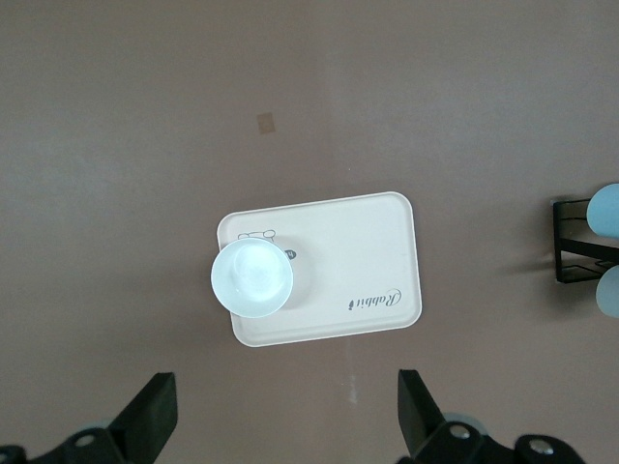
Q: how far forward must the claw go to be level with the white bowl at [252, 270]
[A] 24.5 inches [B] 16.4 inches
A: B
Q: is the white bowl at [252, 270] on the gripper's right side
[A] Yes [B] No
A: B
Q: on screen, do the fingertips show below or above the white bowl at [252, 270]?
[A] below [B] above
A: A
